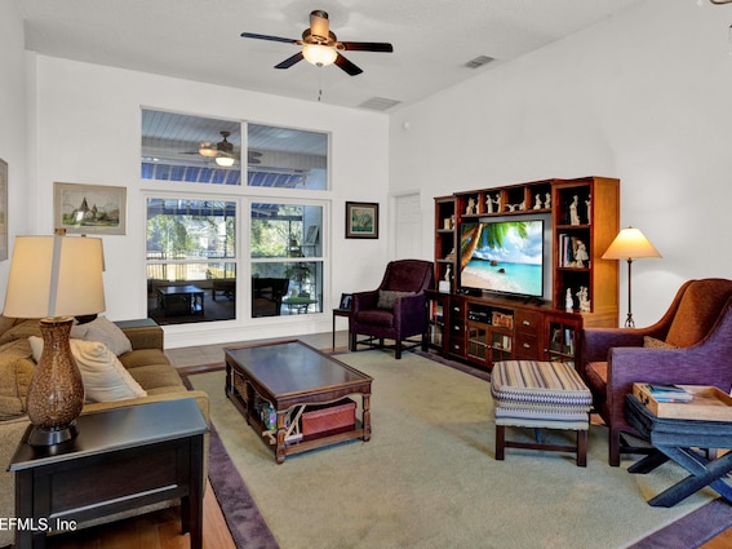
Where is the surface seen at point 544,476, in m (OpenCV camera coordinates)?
(0.98, 1.11, 2.60)

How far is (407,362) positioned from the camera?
498 centimetres

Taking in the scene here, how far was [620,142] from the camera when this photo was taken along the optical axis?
13.4ft

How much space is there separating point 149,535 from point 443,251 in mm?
4499

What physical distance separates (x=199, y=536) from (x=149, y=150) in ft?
16.2

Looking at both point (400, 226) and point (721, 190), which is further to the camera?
point (400, 226)

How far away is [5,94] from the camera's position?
3475 millimetres

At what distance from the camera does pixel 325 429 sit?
293 centimetres

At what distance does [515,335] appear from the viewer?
14.6 feet

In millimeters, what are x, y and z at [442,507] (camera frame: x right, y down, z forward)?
(370, 1134, 2284)

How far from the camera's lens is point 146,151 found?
550 centimetres

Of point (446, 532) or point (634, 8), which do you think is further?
point (634, 8)

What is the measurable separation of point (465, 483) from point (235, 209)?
4.66 m

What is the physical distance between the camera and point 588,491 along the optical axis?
2.45 metres

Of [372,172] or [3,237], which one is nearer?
[3,237]

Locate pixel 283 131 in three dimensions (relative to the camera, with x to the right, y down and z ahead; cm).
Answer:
(-115, -199, 642)

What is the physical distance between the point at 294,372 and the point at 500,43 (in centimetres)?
376

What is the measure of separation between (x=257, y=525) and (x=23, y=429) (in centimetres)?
106

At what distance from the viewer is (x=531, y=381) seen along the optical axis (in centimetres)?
280

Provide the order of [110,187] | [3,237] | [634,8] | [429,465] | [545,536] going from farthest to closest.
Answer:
[110,187] > [634,8] > [3,237] > [429,465] > [545,536]

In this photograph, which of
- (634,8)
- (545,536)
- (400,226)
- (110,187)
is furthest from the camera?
(400,226)

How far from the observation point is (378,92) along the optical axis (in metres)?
6.05

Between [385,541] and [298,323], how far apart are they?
4.71 m
